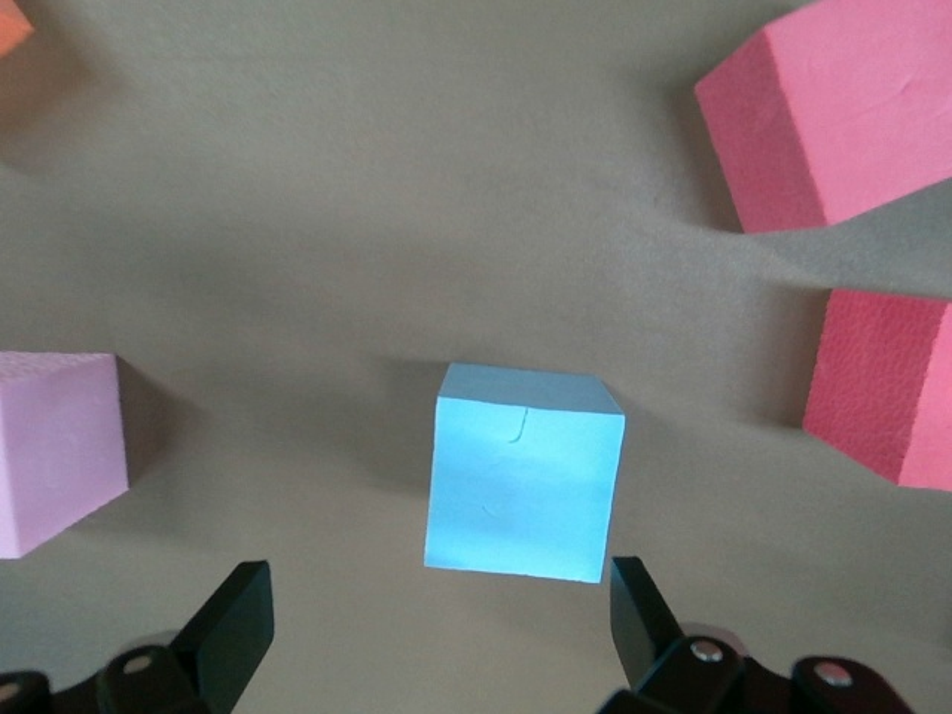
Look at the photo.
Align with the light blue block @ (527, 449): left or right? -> I'd say right.
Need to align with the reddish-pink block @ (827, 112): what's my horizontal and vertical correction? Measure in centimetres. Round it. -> Needs 11 cm to the right and 13 cm up to point at the reddish-pink block @ (827, 112).
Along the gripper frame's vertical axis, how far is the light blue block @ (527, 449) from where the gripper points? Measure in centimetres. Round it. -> The up/down offset of the light blue block @ (527, 449) from the tool axis, in the gripper's frame, is 3 cm up.
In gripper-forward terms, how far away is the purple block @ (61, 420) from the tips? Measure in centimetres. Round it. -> Approximately 5 cm.
